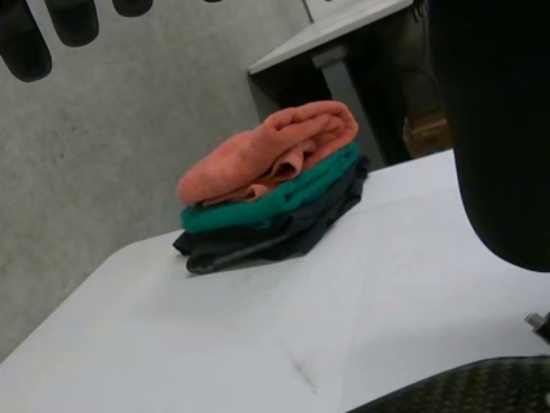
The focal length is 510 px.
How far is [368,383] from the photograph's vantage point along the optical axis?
0.384 m

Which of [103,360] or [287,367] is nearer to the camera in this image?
[287,367]

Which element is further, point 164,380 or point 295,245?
point 295,245

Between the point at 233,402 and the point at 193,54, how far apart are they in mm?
1222

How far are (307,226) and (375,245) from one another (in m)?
0.085

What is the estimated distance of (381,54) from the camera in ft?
6.865

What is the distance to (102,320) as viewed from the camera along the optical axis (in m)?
0.687

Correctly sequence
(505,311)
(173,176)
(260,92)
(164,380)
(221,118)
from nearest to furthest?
(505,311) < (164,380) < (173,176) < (221,118) < (260,92)

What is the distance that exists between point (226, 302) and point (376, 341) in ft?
0.698

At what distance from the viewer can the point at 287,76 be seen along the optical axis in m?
1.996

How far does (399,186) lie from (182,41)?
971mm

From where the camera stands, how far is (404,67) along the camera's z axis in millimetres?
2202

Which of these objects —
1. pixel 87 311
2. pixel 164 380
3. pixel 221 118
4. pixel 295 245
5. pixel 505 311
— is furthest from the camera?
pixel 221 118

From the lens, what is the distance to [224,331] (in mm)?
531

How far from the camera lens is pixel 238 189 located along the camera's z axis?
635 millimetres

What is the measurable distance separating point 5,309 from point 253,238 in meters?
0.409

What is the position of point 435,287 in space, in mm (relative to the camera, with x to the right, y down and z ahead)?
(138, 70, 455)

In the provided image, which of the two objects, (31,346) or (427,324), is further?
(31,346)

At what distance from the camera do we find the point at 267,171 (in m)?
0.614

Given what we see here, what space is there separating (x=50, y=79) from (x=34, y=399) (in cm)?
61.2

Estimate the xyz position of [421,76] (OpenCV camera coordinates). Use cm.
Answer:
(61.9, -55.4, 220.0)

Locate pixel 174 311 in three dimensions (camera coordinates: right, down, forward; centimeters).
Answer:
(-12.3, 12.9, 61.6)

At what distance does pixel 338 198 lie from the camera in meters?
0.640
